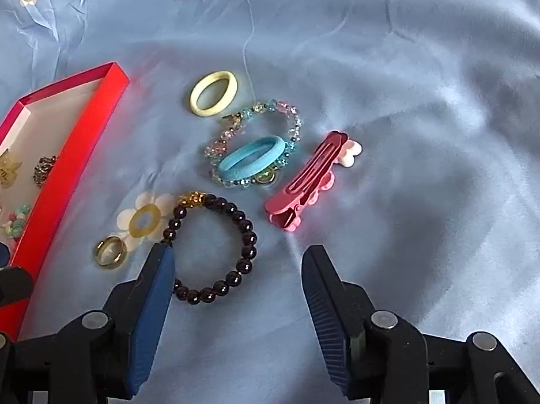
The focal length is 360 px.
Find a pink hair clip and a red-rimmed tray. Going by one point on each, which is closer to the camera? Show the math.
Pink hair clip: at (308, 189), depth: about 16.9 cm
Red-rimmed tray: at (77, 145), depth: about 28.7 cm
Comparison: 16.9 < 28.7
Closer: pink hair clip
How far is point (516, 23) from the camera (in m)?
0.15
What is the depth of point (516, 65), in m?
0.15
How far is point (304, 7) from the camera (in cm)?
26.0
